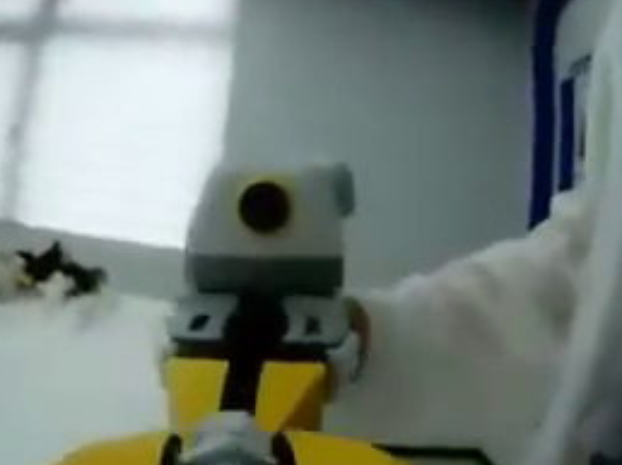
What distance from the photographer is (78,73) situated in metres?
2.341

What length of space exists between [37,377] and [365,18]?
2.261 metres

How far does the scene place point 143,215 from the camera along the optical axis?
2.389 meters

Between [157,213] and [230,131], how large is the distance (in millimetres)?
533

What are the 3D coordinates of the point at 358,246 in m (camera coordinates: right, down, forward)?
(0.228, 0.070, 2.464)

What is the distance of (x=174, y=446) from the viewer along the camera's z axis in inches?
4.07

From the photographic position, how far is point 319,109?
2.443 meters

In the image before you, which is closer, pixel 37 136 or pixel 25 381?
pixel 25 381

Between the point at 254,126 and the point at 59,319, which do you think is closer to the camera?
the point at 59,319

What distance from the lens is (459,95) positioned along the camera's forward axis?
2.490m

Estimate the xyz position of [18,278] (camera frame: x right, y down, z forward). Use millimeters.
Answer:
(-966, 166, 1496)

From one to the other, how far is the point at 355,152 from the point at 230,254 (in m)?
2.271

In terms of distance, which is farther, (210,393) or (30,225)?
(30,225)

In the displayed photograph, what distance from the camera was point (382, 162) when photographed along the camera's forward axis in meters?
2.468

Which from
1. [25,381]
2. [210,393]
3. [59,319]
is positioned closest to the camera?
[210,393]

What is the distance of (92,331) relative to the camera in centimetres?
132.3

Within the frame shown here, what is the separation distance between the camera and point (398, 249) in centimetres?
247.8

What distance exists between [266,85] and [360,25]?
23.10 inches

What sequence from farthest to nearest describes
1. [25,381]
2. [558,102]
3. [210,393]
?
[558,102], [25,381], [210,393]

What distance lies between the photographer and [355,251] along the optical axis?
2.464 meters

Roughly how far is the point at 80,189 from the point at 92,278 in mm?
753

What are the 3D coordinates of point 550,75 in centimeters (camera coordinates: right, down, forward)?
(125.0, -76.2, 231.7)

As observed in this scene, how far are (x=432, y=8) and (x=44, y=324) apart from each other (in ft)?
7.704
